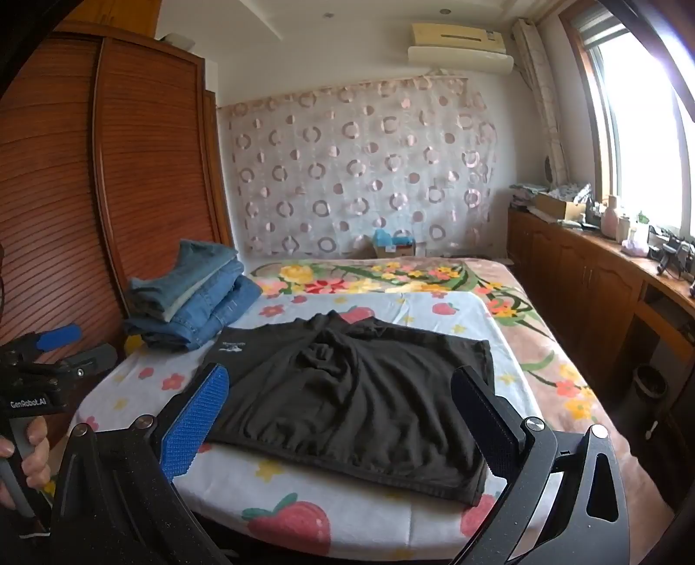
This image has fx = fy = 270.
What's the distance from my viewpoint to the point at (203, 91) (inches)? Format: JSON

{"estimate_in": 41.0}

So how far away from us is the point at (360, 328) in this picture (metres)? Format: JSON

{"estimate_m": 0.419}

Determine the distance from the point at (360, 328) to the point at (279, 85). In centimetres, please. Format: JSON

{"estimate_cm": 228.1}

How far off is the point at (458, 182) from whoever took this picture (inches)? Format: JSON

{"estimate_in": 72.1}

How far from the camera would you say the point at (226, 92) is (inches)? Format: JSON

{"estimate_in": 71.2}

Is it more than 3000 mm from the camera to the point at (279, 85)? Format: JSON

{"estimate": false}

